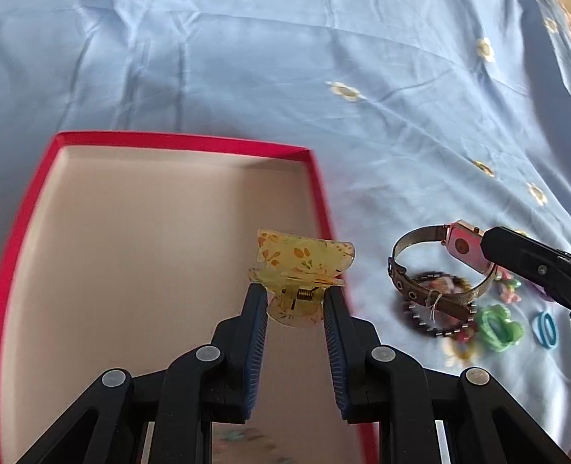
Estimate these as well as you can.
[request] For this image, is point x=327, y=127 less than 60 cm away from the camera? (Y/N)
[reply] Y.
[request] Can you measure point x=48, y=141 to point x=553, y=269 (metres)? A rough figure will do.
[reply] 0.39 m.
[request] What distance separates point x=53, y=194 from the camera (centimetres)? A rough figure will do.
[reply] 19 cm.
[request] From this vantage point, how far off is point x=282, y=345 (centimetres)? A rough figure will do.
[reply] 18 cm.
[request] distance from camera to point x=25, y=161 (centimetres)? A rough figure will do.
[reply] 21 cm.
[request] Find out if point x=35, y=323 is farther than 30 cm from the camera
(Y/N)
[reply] N.
